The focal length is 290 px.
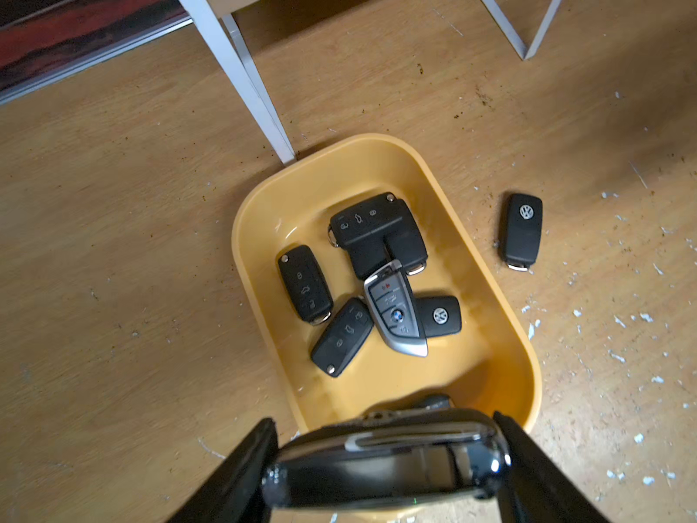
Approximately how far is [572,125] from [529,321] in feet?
0.67

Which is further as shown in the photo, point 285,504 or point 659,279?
point 659,279

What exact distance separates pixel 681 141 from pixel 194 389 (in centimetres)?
53.3

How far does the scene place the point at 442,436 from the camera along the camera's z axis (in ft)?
0.21

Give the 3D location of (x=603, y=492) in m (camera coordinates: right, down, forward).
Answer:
(0.209, 0.177, 0.216)

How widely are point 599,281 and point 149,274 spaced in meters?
0.44

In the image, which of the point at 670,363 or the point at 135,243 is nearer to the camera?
the point at 670,363

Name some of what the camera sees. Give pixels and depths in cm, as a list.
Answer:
- glossy black car key (384, 457): 6.6 cm

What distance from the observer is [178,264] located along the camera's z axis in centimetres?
31.2

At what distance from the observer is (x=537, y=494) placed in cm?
5.5

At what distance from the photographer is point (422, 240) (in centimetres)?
26.4

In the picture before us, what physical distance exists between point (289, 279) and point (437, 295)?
13.7 centimetres

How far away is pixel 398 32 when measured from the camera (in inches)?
13.40

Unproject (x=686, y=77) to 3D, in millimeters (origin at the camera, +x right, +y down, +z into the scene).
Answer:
(369, -190, 282)

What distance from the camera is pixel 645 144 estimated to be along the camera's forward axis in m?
0.27

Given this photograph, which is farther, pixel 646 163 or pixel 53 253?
pixel 53 253

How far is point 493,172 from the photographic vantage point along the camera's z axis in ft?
0.94

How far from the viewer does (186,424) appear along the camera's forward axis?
0.903 feet
